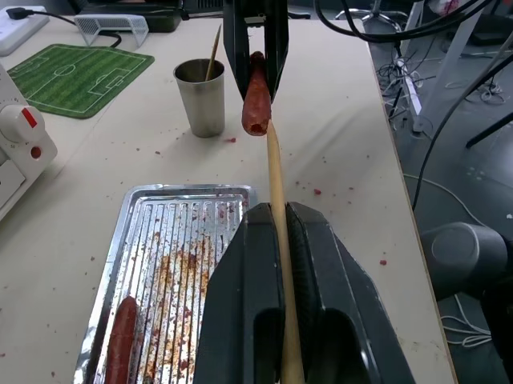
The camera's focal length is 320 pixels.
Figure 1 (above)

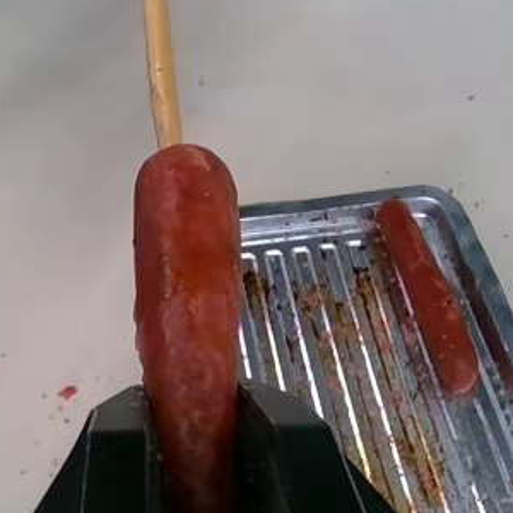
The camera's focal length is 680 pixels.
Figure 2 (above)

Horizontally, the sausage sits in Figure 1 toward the left.
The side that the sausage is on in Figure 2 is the right.
